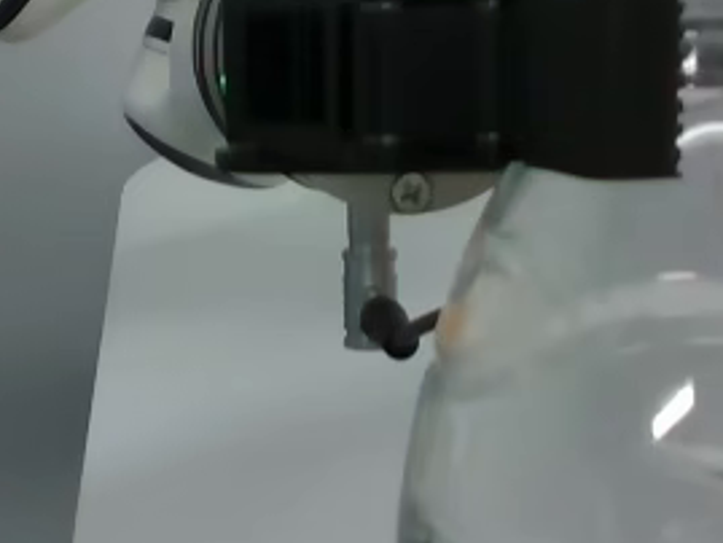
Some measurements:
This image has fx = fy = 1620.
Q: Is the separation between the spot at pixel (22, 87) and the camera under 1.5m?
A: yes
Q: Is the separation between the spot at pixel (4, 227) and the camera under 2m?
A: yes
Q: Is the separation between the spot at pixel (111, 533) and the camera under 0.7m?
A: yes
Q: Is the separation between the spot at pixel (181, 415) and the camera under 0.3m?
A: no
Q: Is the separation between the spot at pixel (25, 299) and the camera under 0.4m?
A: no
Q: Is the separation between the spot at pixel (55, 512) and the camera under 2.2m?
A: yes
